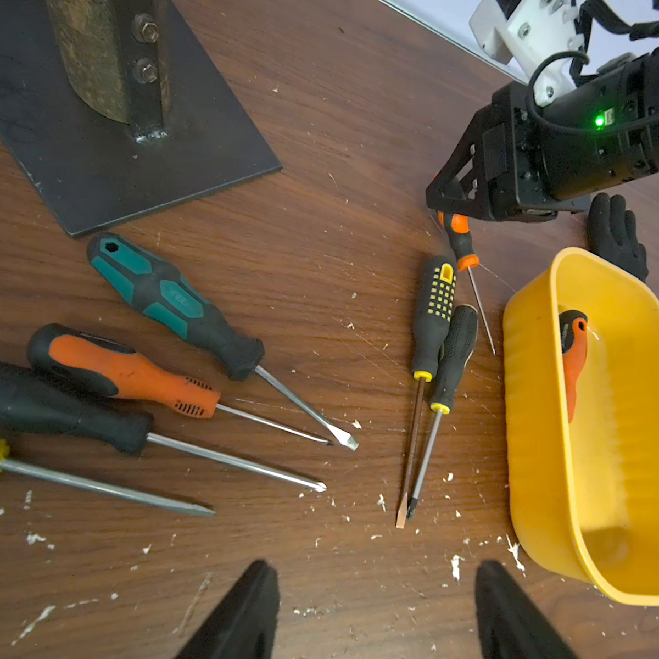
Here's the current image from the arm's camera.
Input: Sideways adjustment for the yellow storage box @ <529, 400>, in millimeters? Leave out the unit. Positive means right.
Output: 119
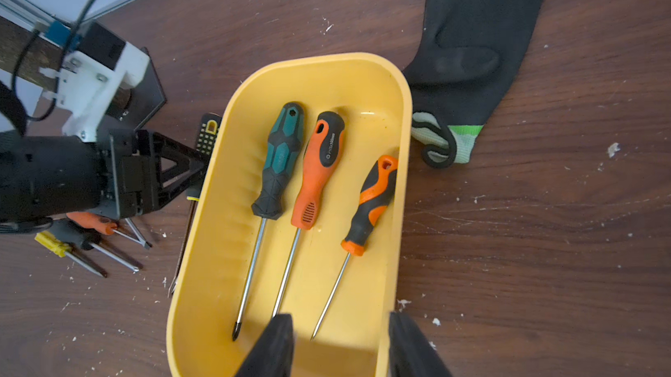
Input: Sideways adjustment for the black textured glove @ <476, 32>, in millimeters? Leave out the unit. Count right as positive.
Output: 121
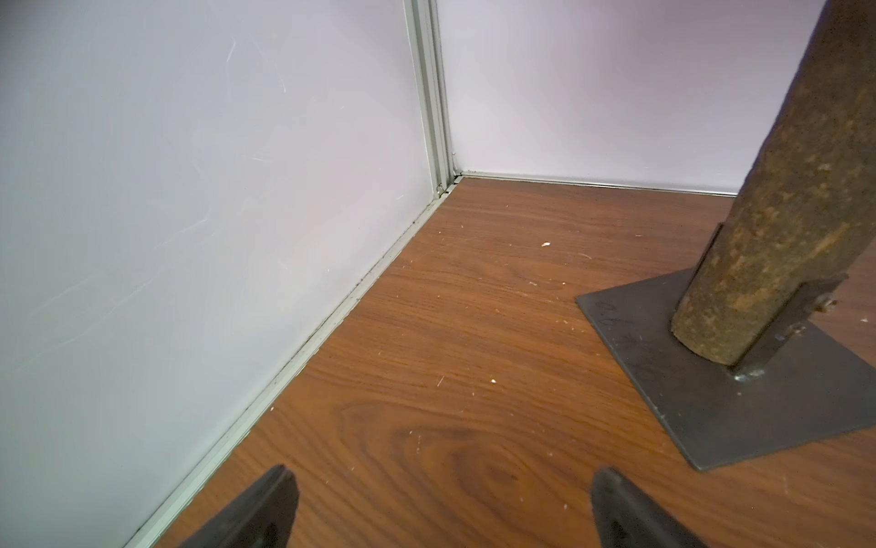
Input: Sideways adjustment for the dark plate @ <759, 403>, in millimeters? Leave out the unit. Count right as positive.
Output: 205
